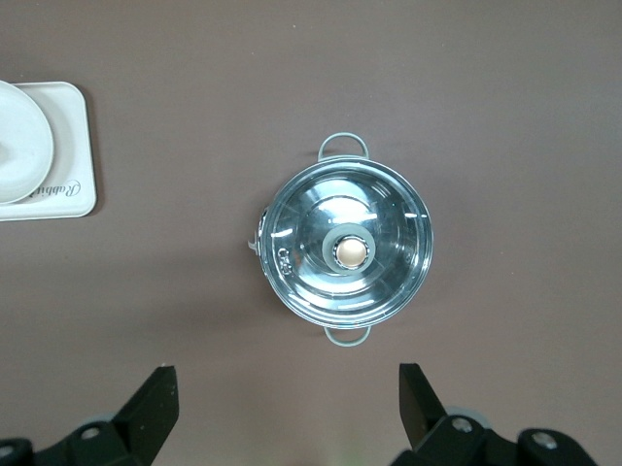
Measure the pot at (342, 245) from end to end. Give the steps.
Real size ≈ 24.2 cm
Opposite edges: (287, 306), (405, 180)
Size in pixels = √((405 − 287)² + (306 − 180)²) = 173 px
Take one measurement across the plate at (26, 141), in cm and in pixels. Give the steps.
Real size ≈ 16.5 cm
Opposite edges: (26, 94), (26, 195)
Size in pixels = 195 − 94 = 101 px
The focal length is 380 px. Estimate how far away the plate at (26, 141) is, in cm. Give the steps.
Depth = focal length × real size / size in pixels = 380 × 16.5 / 101 = 62.1 cm
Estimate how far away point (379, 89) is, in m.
0.63
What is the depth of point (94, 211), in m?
0.64
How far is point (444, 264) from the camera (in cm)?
66.5
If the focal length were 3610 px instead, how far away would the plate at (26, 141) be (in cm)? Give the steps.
Depth = focal length × real size / size in pixels = 3610 × 16.5 / 101 = 589.8 cm
